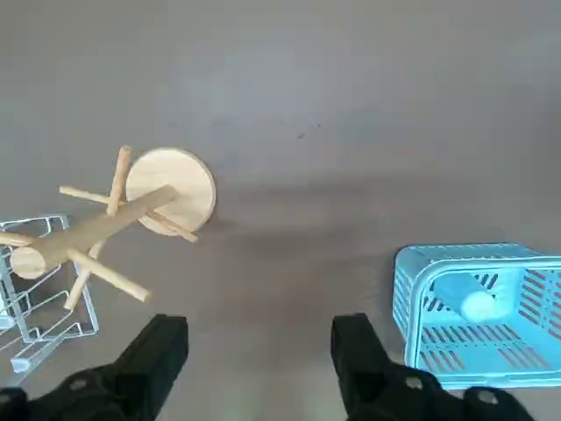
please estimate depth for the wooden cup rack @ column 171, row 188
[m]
0.565 meters
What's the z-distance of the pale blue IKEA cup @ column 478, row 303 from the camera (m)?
0.543 meters
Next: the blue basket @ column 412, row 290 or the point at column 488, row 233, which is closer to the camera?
The blue basket @ column 412, row 290
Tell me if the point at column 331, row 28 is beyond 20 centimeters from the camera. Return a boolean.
True
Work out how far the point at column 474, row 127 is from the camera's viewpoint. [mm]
571 millimeters
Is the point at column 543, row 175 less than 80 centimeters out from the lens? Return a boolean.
True
